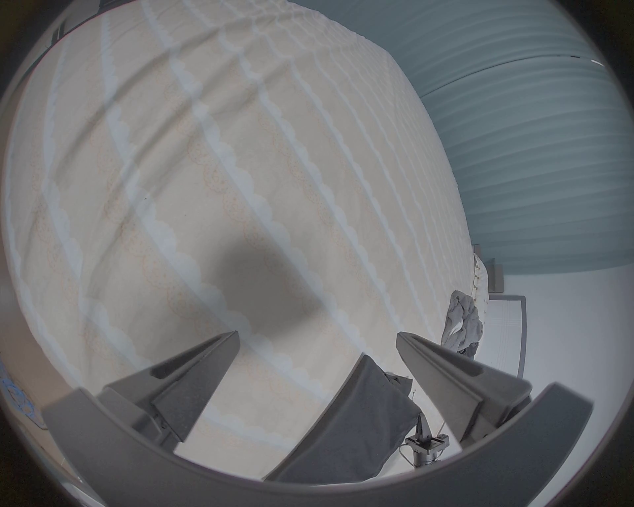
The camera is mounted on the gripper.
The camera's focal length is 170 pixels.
(1) closer to camera: the spot at pixel (441, 240) or the spot at pixel (408, 204)?
Solution: the spot at pixel (408, 204)
(2) closer to camera: the spot at pixel (352, 385) or the spot at pixel (260, 271)?
Solution: the spot at pixel (260, 271)
(3) closer to camera: the spot at pixel (262, 188) or the spot at pixel (169, 335)?
Solution: the spot at pixel (169, 335)
(4) Please report the distance between the lens and the spot at pixel (467, 193). [metres]
Solution: 1.039 m
(5) distance from the spot at pixel (262, 188) to the spot at pixel (169, 335), in metres?
Solution: 0.139 m
(6) Find the distance between the spot at pixel (408, 204) and the spot at pixel (352, 385). [metres]
Solution: 0.325 m
